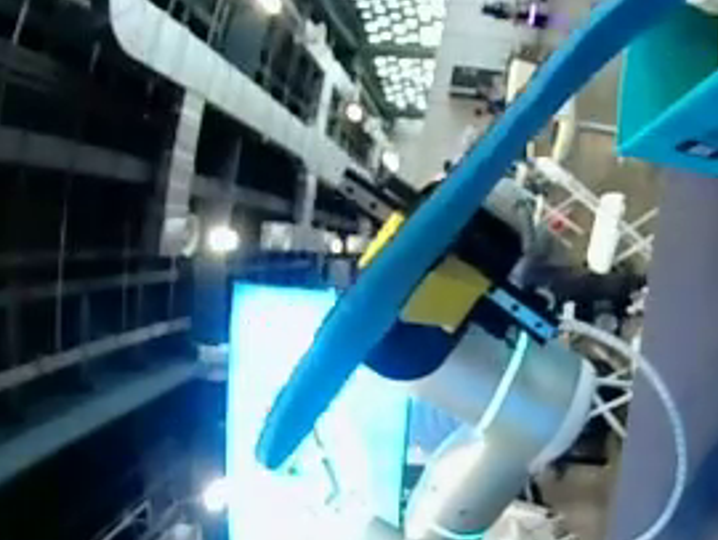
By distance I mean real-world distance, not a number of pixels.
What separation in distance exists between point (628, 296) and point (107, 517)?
5435mm

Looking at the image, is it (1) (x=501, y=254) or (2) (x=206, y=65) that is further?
(2) (x=206, y=65)

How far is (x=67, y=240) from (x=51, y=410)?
5.189ft

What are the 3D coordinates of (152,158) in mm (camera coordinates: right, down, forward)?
(-2360, -1308, 5955)

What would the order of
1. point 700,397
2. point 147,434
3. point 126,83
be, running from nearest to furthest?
point 700,397 < point 126,83 < point 147,434

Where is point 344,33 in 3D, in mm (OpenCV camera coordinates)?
(-419, -3596, 8050)

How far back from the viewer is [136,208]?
591.7 centimetres

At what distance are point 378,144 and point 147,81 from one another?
366.6 centimetres

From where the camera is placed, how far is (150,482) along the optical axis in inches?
230.77

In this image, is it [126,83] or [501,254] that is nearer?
[501,254]

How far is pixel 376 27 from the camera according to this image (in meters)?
7.728

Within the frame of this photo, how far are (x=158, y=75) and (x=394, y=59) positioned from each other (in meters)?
3.596

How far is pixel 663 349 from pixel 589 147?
3.660 metres

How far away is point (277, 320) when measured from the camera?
1849 millimetres

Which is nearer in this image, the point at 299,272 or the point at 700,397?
the point at 700,397

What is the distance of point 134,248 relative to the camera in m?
5.944

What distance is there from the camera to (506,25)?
6.746m

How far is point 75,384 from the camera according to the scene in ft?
16.999

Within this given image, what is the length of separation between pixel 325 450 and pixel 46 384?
4241 millimetres

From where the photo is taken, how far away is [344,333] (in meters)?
0.157

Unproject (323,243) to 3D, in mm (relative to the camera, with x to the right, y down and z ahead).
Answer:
(-525, -389, 8103)

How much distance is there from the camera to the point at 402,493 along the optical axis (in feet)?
5.818

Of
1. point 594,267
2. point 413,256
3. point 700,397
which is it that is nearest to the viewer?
point 413,256
